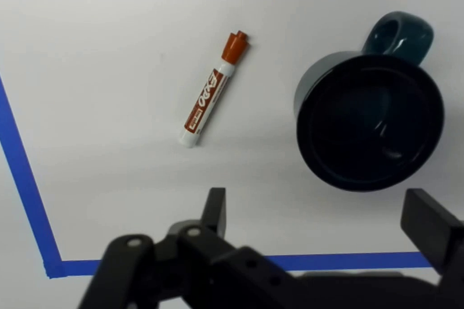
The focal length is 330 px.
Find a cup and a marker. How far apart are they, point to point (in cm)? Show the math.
Cup: at (369, 113), depth: about 29.0 cm
Marker: at (236, 46), depth: about 29.6 cm
Difference in the image plane: about 13.3 cm
Depth difference = 29.6 - 29.0 = 0.6 cm
Distance = sqrt(difference in the image plane^2 + depth difference^2) = sqrt(13.3^2 + 0.6^2) = 13.3 cm
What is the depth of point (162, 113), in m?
0.33
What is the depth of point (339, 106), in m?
0.30
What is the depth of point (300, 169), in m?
0.35
